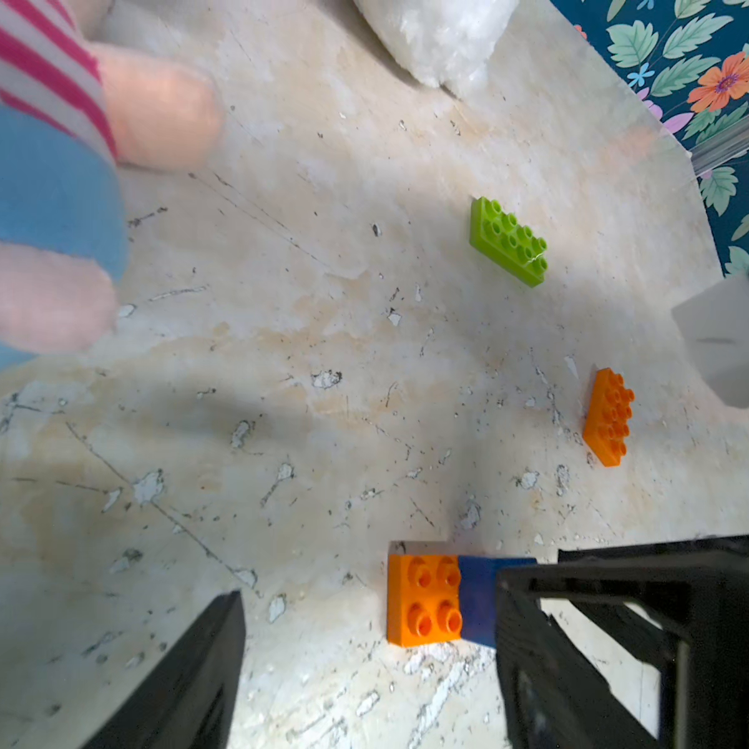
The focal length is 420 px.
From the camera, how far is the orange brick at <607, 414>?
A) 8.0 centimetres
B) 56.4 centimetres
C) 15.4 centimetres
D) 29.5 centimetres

D

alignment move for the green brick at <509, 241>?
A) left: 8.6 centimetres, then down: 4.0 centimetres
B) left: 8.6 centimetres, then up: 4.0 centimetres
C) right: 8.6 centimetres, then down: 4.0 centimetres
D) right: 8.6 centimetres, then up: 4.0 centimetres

D

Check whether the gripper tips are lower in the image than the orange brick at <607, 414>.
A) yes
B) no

A

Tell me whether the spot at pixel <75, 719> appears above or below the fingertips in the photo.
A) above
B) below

B

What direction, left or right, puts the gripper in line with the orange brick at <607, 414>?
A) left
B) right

B

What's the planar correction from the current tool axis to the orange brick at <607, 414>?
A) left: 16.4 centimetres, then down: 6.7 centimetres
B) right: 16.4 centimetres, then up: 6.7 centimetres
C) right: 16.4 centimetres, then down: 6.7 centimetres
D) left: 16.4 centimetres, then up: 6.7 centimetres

C

